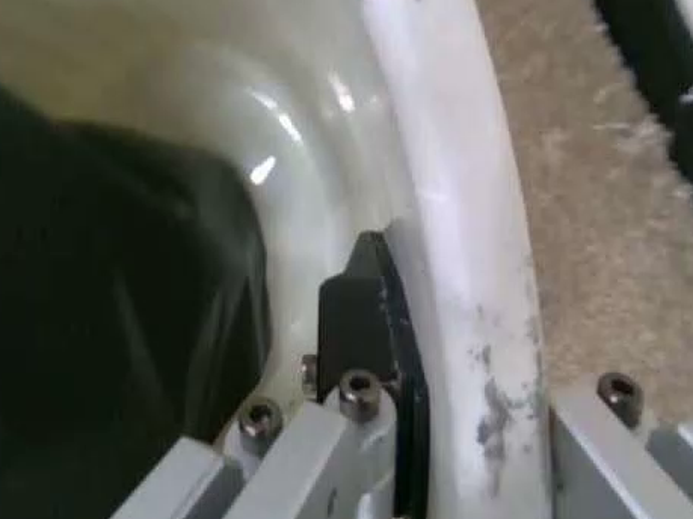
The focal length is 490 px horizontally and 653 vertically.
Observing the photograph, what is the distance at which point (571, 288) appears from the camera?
0.33m

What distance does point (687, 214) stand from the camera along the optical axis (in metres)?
0.32

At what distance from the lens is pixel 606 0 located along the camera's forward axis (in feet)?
1.01

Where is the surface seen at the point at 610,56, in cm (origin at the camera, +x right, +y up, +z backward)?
(17.3, 10.0, -31.9)

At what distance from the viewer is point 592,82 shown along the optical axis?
1.054ft

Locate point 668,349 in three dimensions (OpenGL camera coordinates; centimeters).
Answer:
(21.7, -4.5, -33.1)

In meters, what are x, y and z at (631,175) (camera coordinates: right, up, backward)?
(0.189, 0.042, -0.324)

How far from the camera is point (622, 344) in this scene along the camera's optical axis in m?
0.33

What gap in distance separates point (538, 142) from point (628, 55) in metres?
0.07

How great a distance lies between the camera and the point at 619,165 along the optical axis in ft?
1.06

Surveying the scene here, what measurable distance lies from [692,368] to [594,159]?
0.13m

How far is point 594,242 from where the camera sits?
0.33 metres

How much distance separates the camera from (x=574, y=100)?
12.70 inches

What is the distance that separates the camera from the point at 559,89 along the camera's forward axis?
322mm
